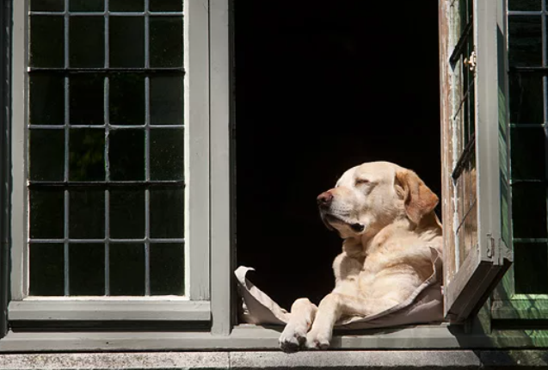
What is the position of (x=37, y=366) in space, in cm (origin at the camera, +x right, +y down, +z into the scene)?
(-98, 75, 1501)

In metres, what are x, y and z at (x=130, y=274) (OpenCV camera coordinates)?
(-0.62, 0.39, 15.72)

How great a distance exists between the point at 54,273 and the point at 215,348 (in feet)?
2.68

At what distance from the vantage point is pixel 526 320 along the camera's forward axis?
15612mm

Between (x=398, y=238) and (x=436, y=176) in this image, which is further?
(x=436, y=176)

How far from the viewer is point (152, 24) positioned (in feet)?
52.8

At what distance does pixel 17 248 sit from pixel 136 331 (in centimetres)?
65

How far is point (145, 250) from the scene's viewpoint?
15.7 m

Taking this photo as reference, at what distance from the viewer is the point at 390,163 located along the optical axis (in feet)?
54.7

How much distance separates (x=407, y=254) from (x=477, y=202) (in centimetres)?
257

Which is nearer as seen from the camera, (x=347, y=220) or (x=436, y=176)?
(x=347, y=220)

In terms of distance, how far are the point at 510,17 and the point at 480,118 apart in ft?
7.71

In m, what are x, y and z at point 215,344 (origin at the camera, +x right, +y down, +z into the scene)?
(-0.25, 0.68, 15.46)

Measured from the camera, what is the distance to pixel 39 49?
1608 centimetres

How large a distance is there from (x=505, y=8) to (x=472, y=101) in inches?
63.2

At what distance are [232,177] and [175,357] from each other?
3.81 feet

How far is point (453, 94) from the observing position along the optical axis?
1547cm

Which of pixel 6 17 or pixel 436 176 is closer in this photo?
pixel 6 17

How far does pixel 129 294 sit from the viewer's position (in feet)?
51.5

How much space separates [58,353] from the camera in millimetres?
15366

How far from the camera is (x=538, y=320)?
15.6 m
